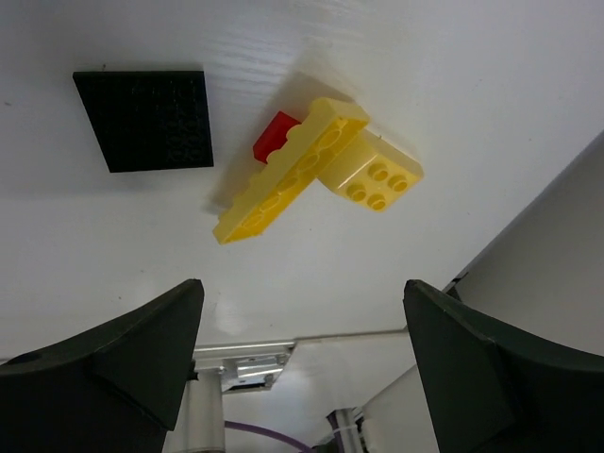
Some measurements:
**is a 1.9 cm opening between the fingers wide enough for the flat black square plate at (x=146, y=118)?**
no

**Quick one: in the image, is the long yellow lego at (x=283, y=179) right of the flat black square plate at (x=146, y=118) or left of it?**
right

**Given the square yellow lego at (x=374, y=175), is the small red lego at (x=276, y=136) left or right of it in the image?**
left

